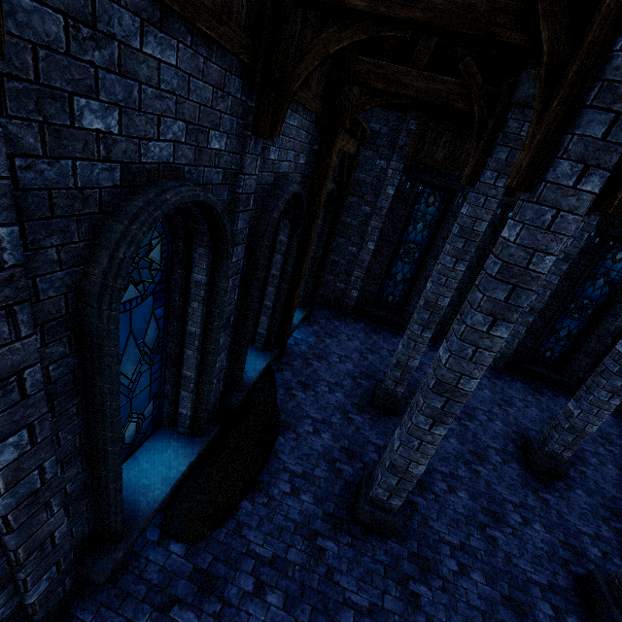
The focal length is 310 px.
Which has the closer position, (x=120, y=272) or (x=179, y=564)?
(x=120, y=272)

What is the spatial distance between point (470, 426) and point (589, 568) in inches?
127

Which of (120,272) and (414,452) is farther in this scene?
(414,452)

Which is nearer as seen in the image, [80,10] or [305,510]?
[80,10]

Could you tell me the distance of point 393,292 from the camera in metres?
12.2

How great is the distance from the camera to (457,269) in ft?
20.7

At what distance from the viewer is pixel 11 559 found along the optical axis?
2.60 m

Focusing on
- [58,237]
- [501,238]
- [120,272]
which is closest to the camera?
[58,237]

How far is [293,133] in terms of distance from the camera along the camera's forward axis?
5.11 m

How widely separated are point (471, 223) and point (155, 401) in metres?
6.37

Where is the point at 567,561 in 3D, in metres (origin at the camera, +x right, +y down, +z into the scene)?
(4.70, 4.59, 5.71)

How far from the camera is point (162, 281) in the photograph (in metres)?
3.89

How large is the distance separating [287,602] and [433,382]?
3.54 metres

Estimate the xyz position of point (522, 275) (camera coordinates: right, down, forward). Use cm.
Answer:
(225, -38, 331)

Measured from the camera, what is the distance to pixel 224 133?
3.35m

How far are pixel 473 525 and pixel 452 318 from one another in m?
7.22

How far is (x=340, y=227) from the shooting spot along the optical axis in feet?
37.5

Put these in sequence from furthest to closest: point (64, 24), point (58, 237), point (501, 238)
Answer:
point (501, 238) → point (58, 237) → point (64, 24)

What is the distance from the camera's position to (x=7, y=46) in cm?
150

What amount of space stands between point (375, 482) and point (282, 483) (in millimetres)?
1690

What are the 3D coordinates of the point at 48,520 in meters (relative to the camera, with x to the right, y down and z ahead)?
(-2.35, 1.88, 2.79)

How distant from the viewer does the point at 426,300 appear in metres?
6.73

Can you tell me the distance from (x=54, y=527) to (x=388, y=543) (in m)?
4.70
